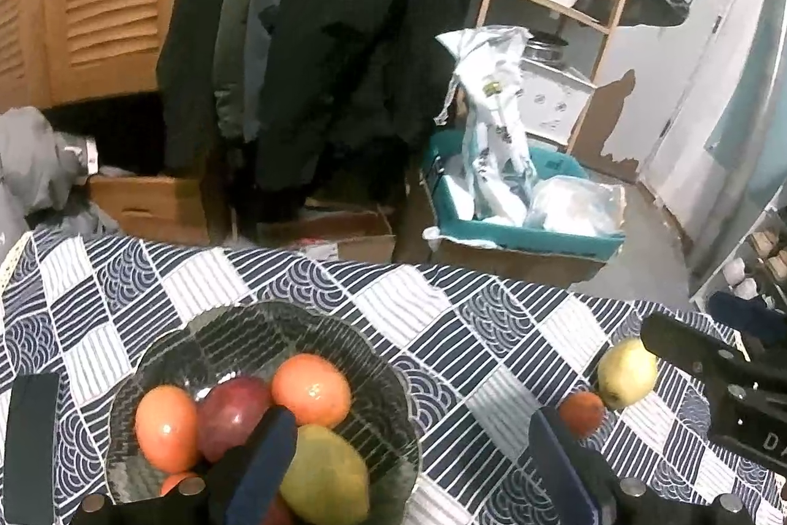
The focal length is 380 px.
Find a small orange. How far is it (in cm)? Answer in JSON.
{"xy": [309, 387], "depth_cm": 25.5}
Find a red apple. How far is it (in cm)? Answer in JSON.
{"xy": [237, 403], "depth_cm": 23.0}
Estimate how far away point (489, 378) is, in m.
0.346
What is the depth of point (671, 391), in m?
0.406
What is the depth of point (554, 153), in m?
0.735
